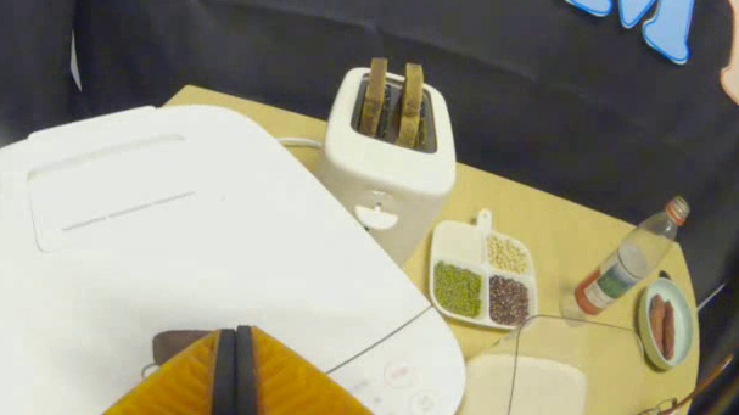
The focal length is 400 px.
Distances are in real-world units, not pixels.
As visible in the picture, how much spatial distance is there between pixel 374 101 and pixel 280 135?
29.0 cm

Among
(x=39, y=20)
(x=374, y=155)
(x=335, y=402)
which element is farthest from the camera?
(x=39, y=20)

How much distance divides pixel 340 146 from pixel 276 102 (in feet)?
1.350

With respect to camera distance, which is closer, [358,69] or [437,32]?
[358,69]

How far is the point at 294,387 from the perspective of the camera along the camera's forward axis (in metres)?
0.111

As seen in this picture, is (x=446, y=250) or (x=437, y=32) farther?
(x=437, y=32)

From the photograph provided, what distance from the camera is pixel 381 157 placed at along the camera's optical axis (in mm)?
394

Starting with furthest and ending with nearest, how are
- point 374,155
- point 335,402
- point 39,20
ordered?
point 39,20 > point 374,155 > point 335,402

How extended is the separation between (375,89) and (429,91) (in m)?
0.109

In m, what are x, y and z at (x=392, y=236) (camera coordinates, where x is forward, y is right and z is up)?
(0.440, 0.027, -0.037)

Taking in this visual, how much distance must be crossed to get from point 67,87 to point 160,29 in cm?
27.1

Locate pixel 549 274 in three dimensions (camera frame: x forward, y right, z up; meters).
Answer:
(0.581, 0.305, -0.125)

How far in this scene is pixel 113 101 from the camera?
732 mm

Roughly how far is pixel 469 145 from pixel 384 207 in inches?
17.83

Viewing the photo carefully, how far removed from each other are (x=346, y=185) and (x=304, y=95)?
0.411 meters

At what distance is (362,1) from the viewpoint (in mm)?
591

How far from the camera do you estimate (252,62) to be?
674 mm

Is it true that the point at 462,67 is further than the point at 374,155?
Yes

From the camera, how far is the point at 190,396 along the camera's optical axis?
95 millimetres

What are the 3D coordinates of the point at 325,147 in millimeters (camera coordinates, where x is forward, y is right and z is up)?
(395, -44, 69)

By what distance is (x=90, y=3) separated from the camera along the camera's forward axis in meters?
0.549

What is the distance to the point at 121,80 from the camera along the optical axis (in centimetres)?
69.4

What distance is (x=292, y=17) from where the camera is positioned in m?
0.611
